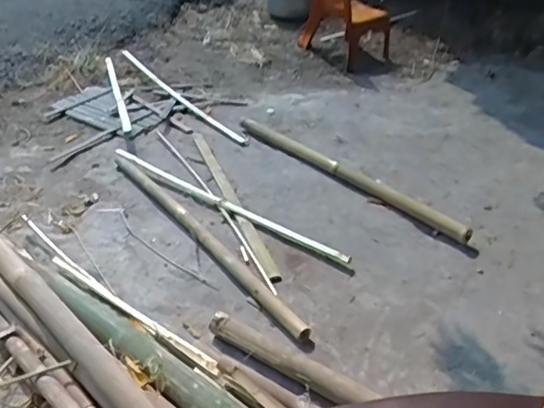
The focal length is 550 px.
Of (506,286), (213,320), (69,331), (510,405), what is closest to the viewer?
(510,405)

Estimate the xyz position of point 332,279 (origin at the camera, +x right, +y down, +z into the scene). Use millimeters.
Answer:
(147, 183, 1342)

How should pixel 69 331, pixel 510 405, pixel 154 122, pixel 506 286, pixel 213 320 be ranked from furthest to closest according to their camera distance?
pixel 154 122 → pixel 506 286 → pixel 213 320 → pixel 69 331 → pixel 510 405

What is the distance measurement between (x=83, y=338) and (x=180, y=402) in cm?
22.1

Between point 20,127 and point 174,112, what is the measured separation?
61.5 cm

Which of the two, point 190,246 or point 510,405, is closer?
point 510,405

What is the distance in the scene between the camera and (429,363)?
44.77 inches

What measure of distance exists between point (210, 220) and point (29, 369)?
0.639 m

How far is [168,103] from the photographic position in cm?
242.0

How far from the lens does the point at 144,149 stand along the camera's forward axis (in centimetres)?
204.6

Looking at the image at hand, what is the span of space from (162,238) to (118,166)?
49.7 cm

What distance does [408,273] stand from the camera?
1.415 metres

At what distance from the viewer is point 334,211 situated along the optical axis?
5.334 feet

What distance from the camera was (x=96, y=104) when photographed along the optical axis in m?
2.451

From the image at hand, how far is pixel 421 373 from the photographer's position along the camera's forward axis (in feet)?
3.650

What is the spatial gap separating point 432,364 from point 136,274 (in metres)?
0.701

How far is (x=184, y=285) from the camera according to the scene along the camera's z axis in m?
1.309

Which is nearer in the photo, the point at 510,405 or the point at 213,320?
the point at 510,405

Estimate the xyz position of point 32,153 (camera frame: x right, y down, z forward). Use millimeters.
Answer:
(-879, -185, 2030)

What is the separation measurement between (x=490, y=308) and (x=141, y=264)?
2.797 feet

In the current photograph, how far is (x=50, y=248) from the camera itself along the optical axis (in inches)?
55.57

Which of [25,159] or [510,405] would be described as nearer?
[510,405]

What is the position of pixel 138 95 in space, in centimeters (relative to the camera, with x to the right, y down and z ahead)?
(-61.2, -50.1, 254.5)
